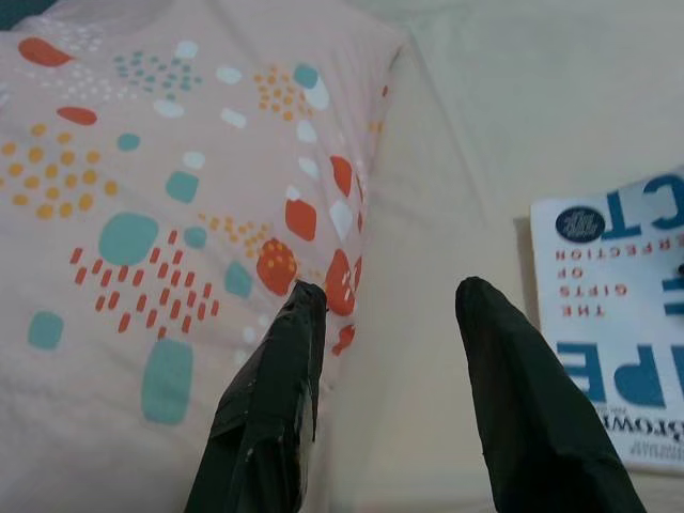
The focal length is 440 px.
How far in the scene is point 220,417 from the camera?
68 mm

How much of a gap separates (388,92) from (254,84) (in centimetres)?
23.5

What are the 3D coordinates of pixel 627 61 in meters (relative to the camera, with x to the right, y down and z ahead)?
(0.302, -0.209, 0.469)

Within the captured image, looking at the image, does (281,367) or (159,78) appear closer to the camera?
(281,367)

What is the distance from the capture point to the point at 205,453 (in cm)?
6.2

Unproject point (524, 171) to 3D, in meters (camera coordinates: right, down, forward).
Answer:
(0.160, -0.076, 0.396)

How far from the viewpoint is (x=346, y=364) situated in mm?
319

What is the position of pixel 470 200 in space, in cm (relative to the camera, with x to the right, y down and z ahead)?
(11.0, -5.0, 39.0)

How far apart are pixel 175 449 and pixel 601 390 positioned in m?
0.240

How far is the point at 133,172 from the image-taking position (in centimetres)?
24.3

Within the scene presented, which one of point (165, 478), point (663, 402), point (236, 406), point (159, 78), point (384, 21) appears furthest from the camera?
point (384, 21)

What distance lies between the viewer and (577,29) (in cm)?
52.9

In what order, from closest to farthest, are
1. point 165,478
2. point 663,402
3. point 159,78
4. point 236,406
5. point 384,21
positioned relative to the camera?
point 236,406
point 165,478
point 663,402
point 159,78
point 384,21

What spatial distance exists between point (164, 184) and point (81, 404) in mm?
119

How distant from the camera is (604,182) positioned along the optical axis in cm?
36.4

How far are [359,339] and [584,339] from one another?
15.2 centimetres

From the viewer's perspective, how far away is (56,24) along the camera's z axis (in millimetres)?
314

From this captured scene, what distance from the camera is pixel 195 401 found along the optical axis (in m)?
0.209

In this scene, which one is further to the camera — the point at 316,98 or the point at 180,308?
the point at 316,98

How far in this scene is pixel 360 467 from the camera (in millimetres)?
276

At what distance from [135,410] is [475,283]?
171 millimetres

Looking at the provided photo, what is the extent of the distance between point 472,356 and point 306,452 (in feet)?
0.131

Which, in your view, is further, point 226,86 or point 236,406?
point 226,86
